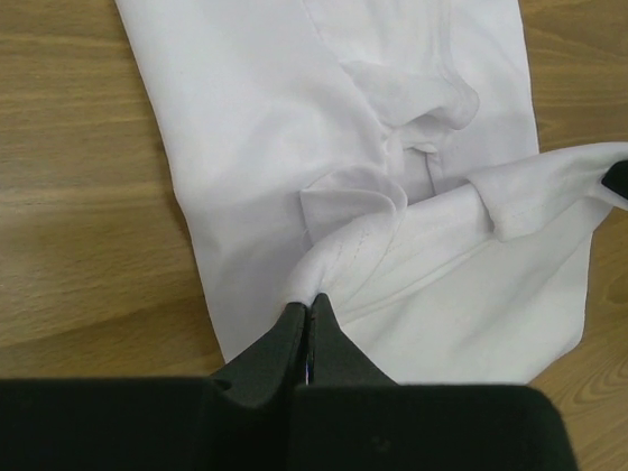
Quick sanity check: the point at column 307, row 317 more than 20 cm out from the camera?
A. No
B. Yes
A
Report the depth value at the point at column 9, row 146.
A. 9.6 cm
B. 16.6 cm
B
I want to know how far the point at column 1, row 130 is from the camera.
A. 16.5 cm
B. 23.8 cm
A
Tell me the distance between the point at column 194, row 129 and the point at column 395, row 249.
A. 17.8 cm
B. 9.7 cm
B
